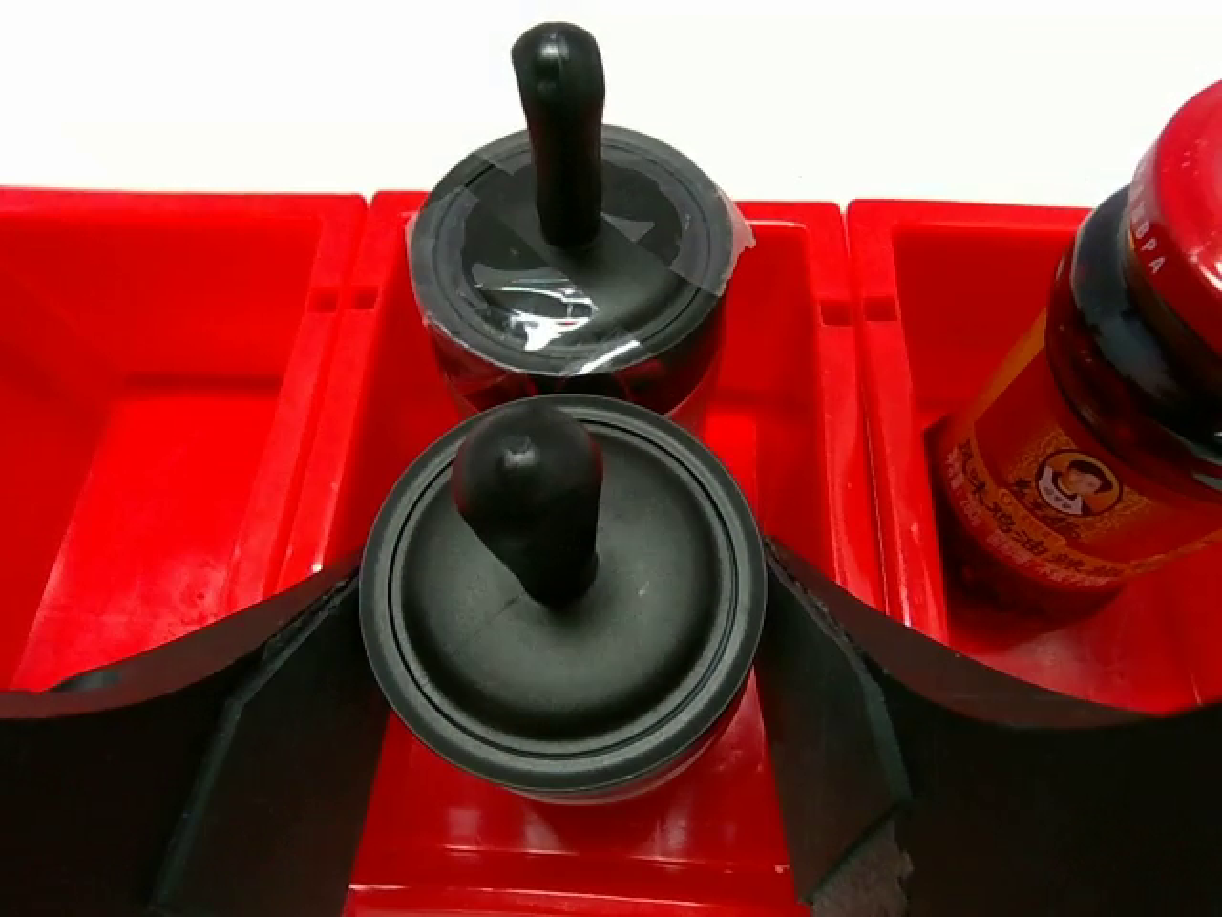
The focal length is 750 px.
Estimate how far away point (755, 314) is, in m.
0.20
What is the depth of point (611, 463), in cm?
11.7
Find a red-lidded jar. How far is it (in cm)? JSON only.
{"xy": [1079, 472], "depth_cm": 14.3}
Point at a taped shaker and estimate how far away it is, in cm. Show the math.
Location: (575, 249)
Opposite edges: (448, 174), (720, 333)
Apparent size = √((720 − 448)² + (333 − 174)²) = 315 px
True size ≈ 6.2 cm
Depth = focal length × true size ÷ apparent size = 750 × 6.2 ÷ 315 = 14.8 cm
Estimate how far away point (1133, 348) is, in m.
0.12
